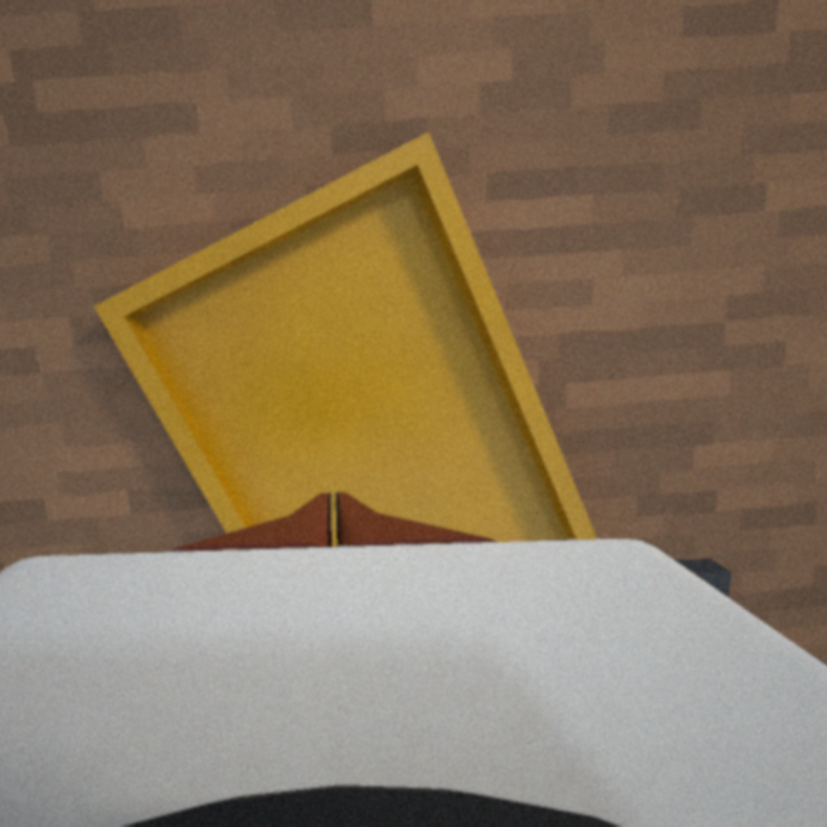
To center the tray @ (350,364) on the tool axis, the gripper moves 0.006 m right and 0.037 m up.
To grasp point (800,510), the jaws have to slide right.
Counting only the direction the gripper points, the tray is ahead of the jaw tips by 0.040 m.
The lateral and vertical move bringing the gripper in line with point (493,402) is 0.057 m right and 0.023 m up.
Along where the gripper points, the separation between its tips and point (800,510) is 0.047 m.
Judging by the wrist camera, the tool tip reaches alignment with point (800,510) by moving down.
